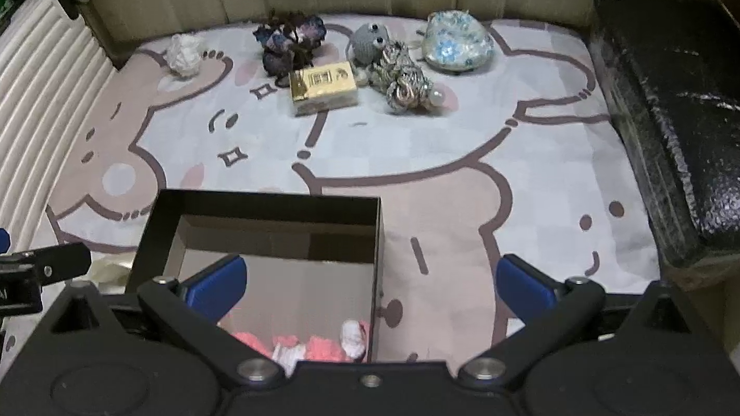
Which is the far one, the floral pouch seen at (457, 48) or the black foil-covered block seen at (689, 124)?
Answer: the floral pouch
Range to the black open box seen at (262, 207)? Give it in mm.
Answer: 307 millimeters
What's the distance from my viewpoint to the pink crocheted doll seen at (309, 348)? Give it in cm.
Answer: 23.8 centimeters
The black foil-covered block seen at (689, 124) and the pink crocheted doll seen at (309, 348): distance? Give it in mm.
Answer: 399 millimeters
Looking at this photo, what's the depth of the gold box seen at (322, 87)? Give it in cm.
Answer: 41.3 centimeters
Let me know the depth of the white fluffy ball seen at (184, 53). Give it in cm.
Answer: 46.3 centimeters
